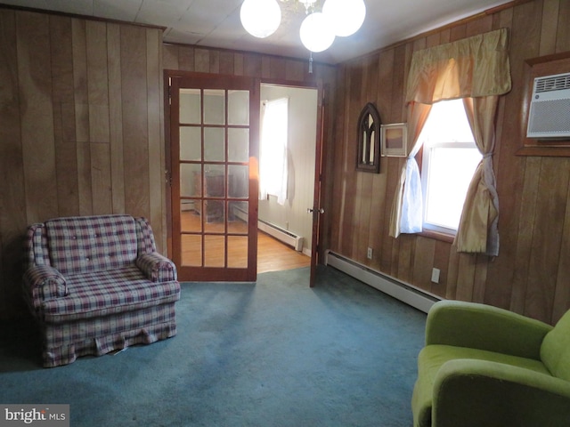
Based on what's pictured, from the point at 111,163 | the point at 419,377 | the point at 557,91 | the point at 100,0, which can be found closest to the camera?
the point at 419,377

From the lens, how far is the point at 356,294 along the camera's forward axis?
13.1 ft

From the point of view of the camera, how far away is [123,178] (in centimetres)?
365

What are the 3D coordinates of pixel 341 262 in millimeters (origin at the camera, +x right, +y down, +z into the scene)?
(657, 575, 4695)

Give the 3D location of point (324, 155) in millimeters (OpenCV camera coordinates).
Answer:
(464, -683, 4727)

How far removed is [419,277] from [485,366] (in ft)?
6.94

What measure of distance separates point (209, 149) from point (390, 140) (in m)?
1.78

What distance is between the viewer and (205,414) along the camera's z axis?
2160 mm

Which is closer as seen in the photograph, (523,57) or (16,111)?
(523,57)

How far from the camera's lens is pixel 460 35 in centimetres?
313

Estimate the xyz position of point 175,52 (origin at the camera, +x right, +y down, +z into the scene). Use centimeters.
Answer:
(-109, -160, 399)

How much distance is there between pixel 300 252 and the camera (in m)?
5.47

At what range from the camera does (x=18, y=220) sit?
129 inches

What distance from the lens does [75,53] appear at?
11.0 feet

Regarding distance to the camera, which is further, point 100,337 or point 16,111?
point 16,111

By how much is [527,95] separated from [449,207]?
1091 millimetres

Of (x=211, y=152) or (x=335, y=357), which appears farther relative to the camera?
(x=211, y=152)

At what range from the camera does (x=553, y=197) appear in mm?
2561

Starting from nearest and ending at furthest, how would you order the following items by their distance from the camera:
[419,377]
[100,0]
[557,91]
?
[419,377]
[557,91]
[100,0]

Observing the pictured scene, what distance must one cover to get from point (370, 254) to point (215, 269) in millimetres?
1638

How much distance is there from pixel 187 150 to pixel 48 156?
1.23 meters

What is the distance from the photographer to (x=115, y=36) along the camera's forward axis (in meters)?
3.47

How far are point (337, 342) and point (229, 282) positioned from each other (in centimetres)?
160
